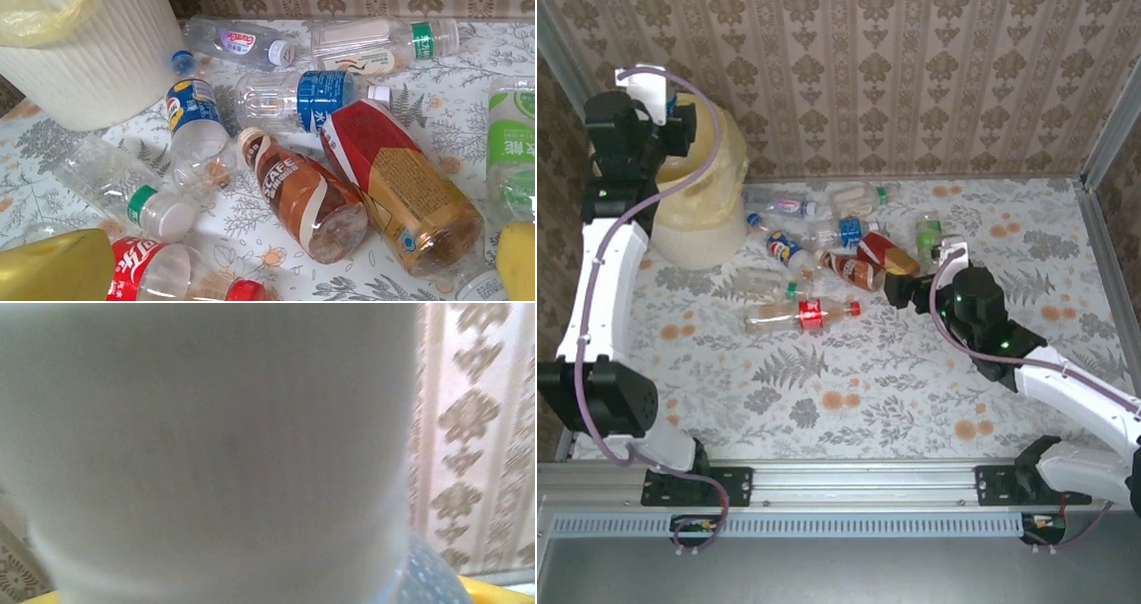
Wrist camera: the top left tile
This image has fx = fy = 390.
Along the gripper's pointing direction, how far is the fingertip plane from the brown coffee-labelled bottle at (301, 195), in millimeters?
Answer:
165
